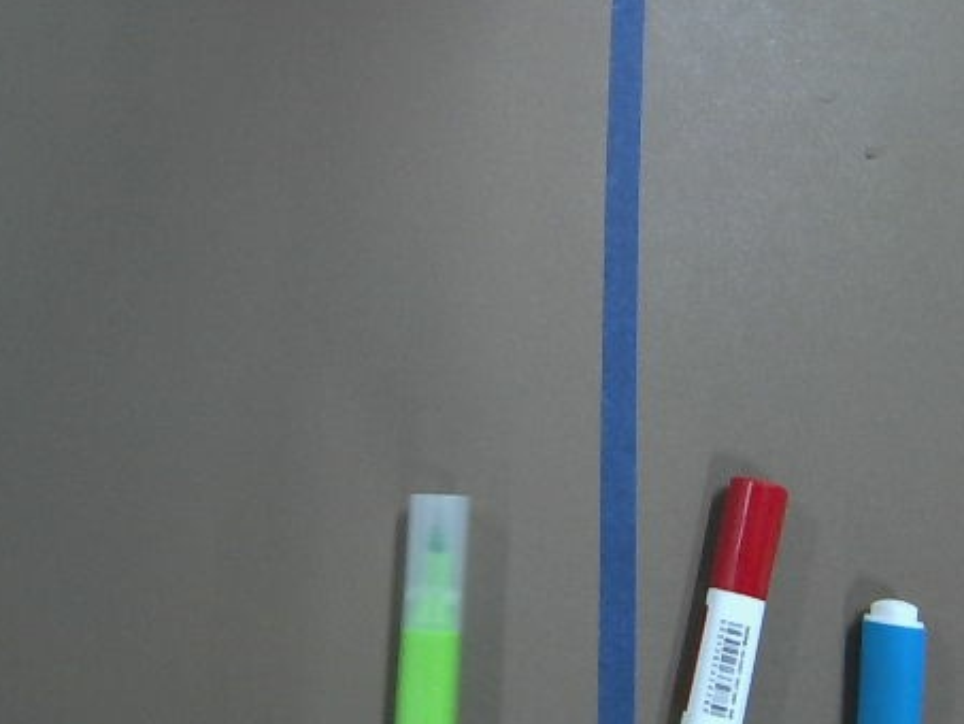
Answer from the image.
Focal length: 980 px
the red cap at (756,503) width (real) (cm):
1.6
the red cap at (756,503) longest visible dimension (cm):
3.1
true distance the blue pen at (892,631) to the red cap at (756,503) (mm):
47
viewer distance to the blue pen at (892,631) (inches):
10.2
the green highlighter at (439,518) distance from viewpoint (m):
0.273
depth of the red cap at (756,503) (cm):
26.5
